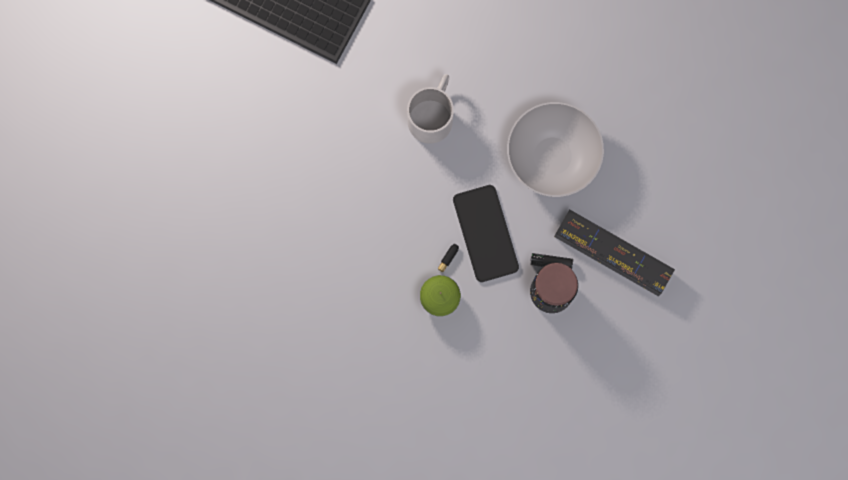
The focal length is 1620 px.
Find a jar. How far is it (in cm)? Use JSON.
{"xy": [554, 288], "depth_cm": 260.1}
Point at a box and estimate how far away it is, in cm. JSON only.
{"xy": [614, 253], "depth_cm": 268.4}
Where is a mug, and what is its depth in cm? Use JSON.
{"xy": [431, 113], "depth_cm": 275.3}
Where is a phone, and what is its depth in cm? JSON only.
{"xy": [485, 233], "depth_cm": 271.7}
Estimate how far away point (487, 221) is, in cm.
272.0
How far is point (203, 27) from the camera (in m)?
2.78
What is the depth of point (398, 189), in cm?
273.6
